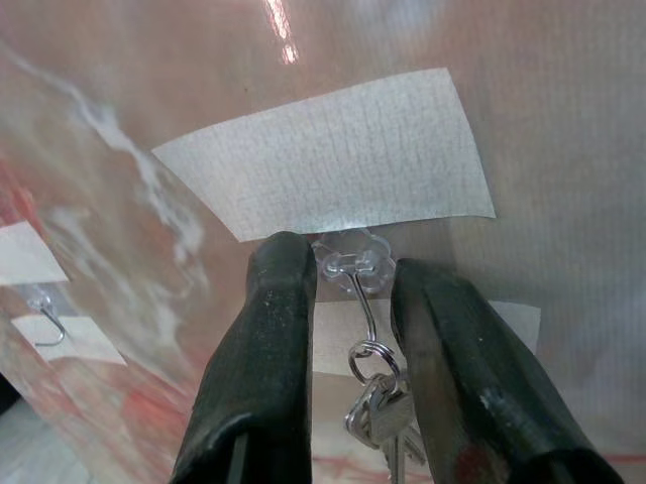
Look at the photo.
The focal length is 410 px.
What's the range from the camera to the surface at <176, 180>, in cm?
around 12.8 centimetres
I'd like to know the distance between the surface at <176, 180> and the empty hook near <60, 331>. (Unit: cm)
around 18.1 centimetres
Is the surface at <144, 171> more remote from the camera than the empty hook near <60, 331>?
no
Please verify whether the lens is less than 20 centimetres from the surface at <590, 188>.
yes
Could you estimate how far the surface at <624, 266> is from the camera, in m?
around 0.083 metres
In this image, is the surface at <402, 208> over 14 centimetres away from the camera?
no
